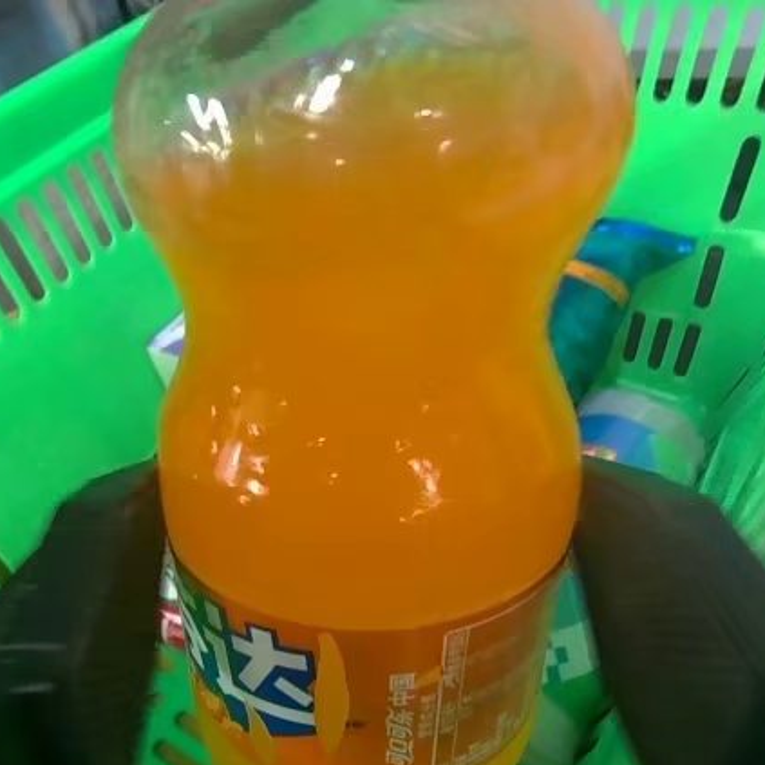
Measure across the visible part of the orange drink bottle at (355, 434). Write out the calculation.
True size ≈ 5.3 cm
Edge pixels: (161, 434), (577, 434)
Size in the image = 577 - 161 = 416 px
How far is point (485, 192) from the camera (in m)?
0.071
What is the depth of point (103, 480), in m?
0.097
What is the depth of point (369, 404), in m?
0.078
